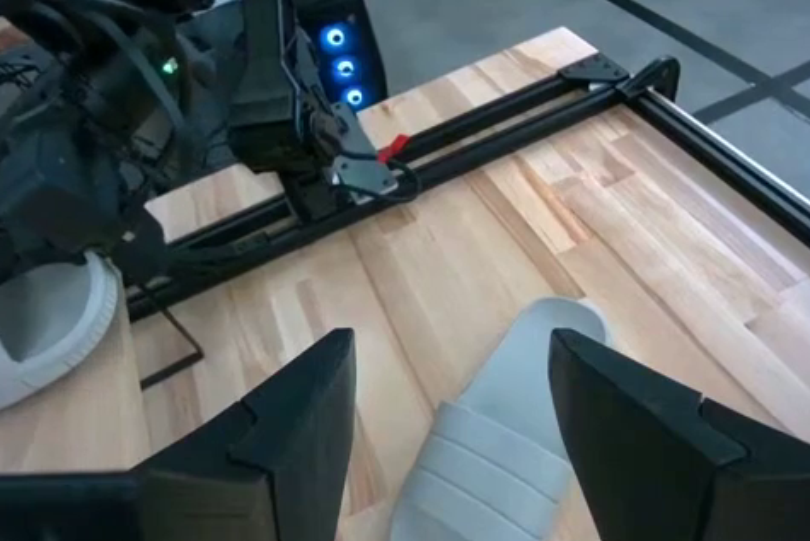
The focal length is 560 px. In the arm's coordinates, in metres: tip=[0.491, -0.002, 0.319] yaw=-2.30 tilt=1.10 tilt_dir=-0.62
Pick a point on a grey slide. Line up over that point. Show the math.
Grey slide: pixel (486, 483)
Going straight down, the gripper lands: below the image
Offset right in the image: about -0.025 m
Offset up in the image: about 0.067 m
Image right, in the arm's axes = (cos(yaw), sin(yaw)) = (cos(-2.30), sin(-2.30)) = (-0.666, -0.746)
Image up, in the arm's axes = (-sin(yaw), cos(yaw)) = (0.746, -0.666)
Move = offset right * image right + offset up * image up = -0.025 * (-0.666, -0.746) + 0.067 * (0.746, -0.666) = (0.067, -0.026) m
Target = tip + move = (0.491, -0.002) + (0.067, -0.026) = (0.558, -0.028) m
Distance to move = sqrt(0.067^2 + (-0.026)^2) = 0.072 m
Lined up to begin with (within 0.02 m)? 0.072 >= 0.02, so no
